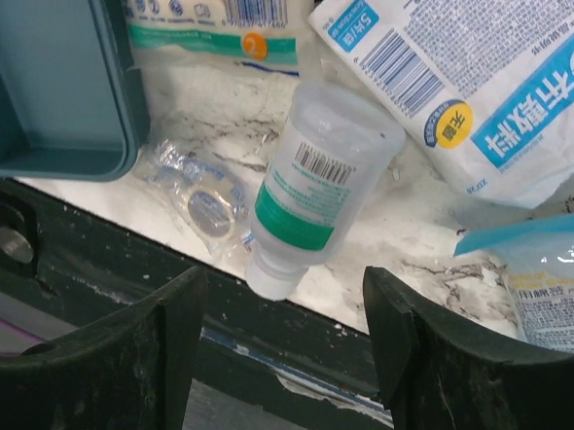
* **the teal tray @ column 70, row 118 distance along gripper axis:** 8.8 centimeters
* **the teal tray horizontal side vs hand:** Left
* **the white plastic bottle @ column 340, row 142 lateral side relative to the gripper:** Right
